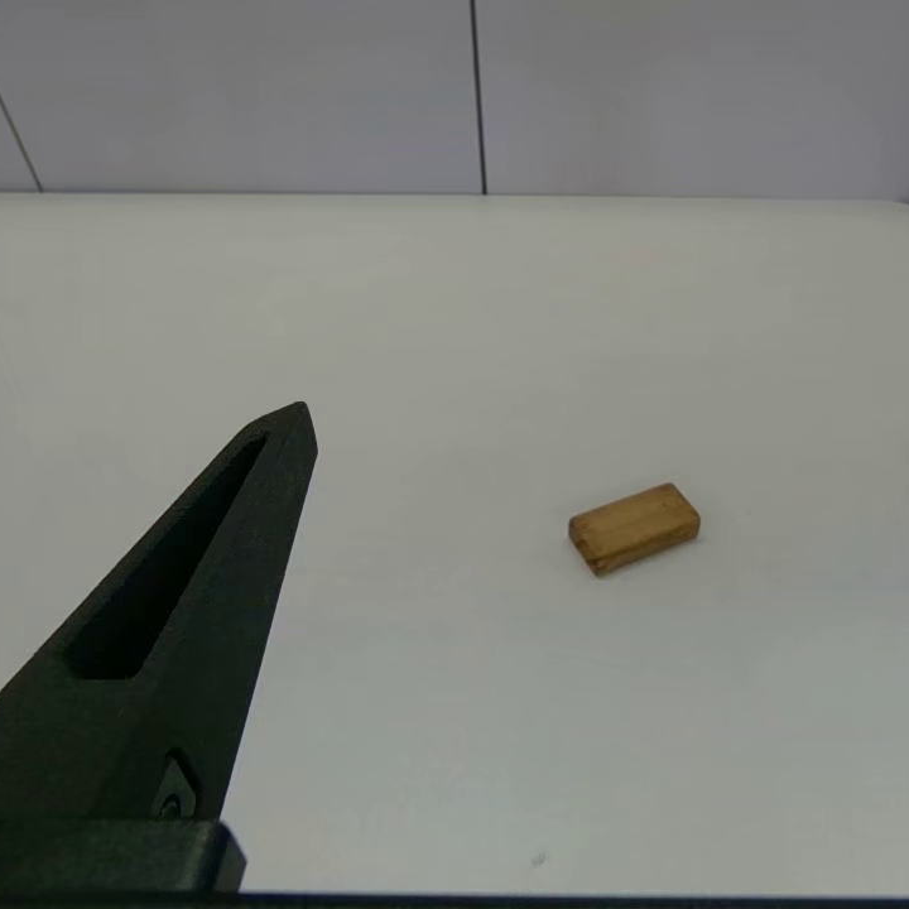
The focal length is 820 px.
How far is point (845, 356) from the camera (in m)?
0.54
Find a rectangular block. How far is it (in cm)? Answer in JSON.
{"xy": [634, 525], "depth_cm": 40.2}
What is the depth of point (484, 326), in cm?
57.5
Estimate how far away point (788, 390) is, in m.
0.51
